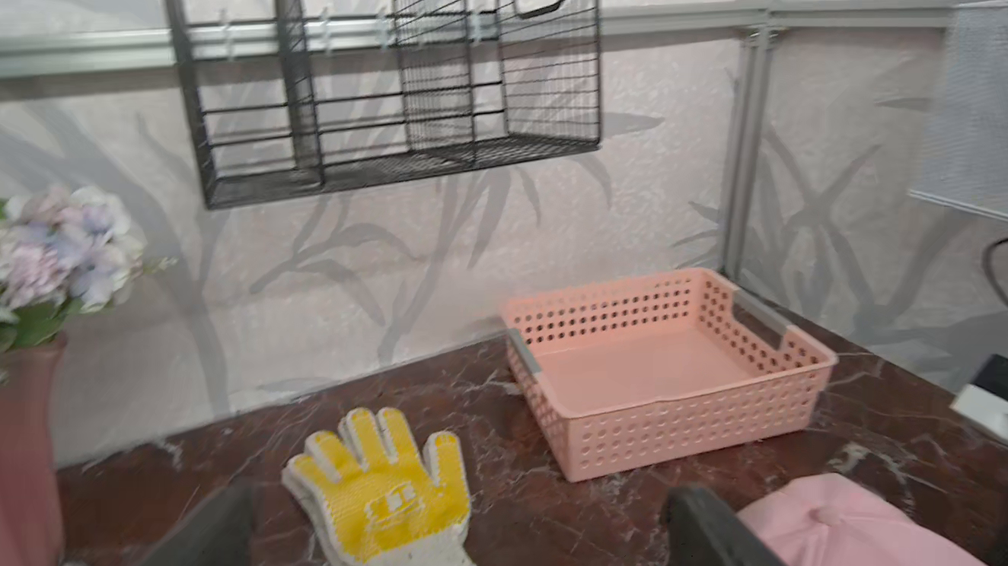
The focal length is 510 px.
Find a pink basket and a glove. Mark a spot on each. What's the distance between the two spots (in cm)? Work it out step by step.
Pink basket: at (650, 382), depth ≈ 60.2 cm
Glove: at (386, 502), depth ≈ 46.0 cm
Offset across the image ≈ 29.7 cm
Depth offset = 60.2 − 46.0 = 14.2 cm
Straight-line distance = √(offset across the image² + depth offset²) = √(29.7² + 14.2²) = 32.9 cm
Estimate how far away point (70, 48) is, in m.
0.449
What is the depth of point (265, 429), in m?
0.572
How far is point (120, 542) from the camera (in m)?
0.453
